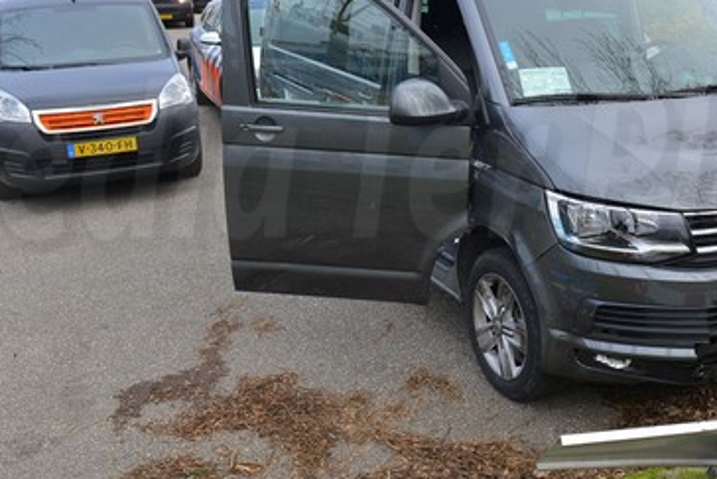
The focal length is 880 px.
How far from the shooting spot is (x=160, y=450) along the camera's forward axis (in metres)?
3.92

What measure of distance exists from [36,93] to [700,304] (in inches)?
246

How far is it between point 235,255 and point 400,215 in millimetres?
916

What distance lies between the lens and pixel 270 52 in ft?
15.4

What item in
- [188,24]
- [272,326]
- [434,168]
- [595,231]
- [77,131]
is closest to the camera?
[595,231]

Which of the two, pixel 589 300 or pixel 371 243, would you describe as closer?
pixel 589 300

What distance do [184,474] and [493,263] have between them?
1.53 m

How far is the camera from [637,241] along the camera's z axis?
3.31 meters

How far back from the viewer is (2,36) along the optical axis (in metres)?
8.69

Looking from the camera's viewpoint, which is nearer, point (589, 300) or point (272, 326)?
point (589, 300)

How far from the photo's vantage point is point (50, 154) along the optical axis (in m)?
7.71

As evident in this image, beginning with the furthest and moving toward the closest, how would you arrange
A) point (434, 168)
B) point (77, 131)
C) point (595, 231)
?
point (77, 131) → point (434, 168) → point (595, 231)

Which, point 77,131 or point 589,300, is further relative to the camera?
point 77,131

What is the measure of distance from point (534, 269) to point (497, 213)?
344 millimetres

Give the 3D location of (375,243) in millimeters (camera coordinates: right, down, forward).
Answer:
(85, 16, 4253)

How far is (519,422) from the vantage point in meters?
3.86

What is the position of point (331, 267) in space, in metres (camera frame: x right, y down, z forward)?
(-0.12, 0.13, 4.40)

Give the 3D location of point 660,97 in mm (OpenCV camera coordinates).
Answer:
(1397, -654, 3906)

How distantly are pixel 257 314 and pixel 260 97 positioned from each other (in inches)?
56.9

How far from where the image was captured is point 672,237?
328cm

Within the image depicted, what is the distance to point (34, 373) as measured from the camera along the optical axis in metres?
4.79

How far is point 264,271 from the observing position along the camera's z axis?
4523 mm

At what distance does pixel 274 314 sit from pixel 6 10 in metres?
5.44
